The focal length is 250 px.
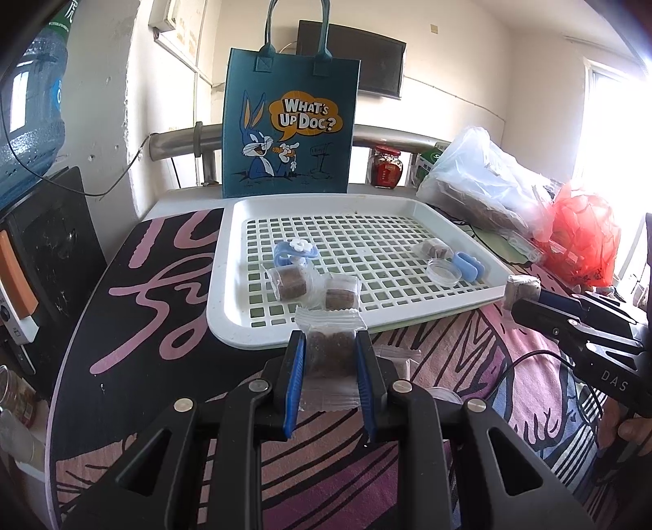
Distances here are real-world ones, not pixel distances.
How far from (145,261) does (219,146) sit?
33.1 centimetres

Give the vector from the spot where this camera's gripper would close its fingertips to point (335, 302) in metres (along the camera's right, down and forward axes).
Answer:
(0.006, -0.012, 0.065)

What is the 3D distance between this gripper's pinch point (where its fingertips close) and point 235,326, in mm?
61

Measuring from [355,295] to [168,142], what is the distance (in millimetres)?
510

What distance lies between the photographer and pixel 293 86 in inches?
14.59

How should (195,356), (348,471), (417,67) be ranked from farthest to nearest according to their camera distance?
1. (417,67)
2. (195,356)
3. (348,471)

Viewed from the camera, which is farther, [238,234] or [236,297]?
[238,234]

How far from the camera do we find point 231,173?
0.419 metres

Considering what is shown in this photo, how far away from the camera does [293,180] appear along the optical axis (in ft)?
1.536

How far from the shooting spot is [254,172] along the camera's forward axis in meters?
0.436

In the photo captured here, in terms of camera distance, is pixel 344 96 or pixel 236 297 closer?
pixel 236 297

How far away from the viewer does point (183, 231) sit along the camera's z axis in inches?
12.17

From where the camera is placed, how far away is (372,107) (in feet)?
4.735

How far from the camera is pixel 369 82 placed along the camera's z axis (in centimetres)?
127.3

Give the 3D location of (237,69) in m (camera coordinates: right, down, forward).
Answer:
(-0.157, -0.355, 0.306)

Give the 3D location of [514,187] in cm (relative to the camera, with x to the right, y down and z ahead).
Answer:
(38.6, -17.7, 38.7)

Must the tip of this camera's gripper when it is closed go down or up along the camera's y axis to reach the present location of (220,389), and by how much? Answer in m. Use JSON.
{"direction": "down", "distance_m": 0.043}

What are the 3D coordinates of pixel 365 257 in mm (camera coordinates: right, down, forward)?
(42, -19, 278)

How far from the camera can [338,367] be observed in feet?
0.370

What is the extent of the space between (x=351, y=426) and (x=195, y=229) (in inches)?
12.24

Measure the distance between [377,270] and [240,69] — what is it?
0.411m

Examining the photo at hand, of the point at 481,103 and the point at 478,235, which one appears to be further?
the point at 481,103

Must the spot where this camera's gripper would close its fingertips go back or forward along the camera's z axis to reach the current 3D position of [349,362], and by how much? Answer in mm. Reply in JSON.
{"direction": "back", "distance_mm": 18}

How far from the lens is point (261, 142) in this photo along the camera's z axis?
0.413 metres

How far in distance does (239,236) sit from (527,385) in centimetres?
34.4

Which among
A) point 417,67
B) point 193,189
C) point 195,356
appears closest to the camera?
point 195,356

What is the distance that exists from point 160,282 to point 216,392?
0.474 ft
